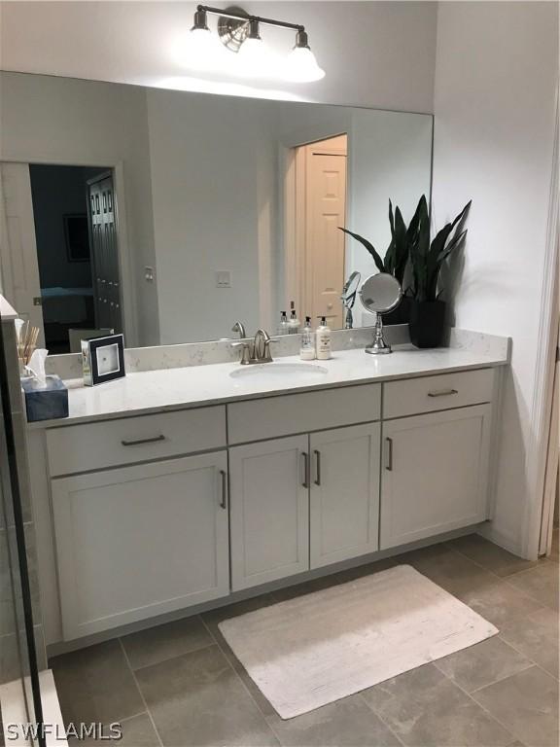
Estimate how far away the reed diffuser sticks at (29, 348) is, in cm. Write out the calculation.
Edge pixels: (21, 319), (23, 371)
Physical size ≈ 17.1 cm
Apparent size = √((23 − 21)² + (371 − 319)²) = 52 px
Focal length ≈ 620 px
Depth = focal length × physical size / apparent size = 620 × 17.1 / 52 = 203.9 cm
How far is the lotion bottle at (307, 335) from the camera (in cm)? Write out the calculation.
Edge pixels: (307, 315), (307, 360)
Physical size ≈ 19.3 cm
Apparent size = 360 − 315 = 45 px
Depth = focal length × physical size / apparent size = 620 × 19.3 / 45 = 265.9 cm
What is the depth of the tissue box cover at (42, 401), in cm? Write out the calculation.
Edge pixels: (47, 375), (47, 420)
Physical size ≈ 13.0 cm
Apparent size = 420 − 375 = 45 px
Depth = focal length × physical size / apparent size = 620 × 13.0 / 45 = 179.1 cm
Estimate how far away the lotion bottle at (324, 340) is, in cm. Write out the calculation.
Edge pixels: (322, 316), (323, 360)
Physical size ≈ 18.9 cm
Apparent size = √((323 − 322)² + (360 − 316)²) = 44 px
Depth = focal length × physical size / apparent size = 620 × 18.9 / 44 = 266.3 cm
